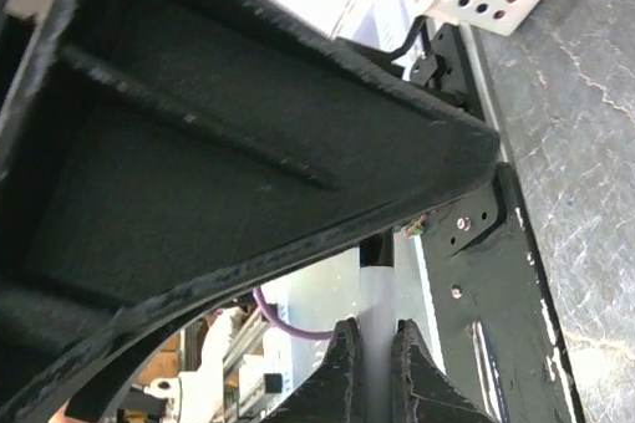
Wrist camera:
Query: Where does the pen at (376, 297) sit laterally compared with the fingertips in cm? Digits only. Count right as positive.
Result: -0.1
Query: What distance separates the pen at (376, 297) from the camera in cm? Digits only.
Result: 12.5
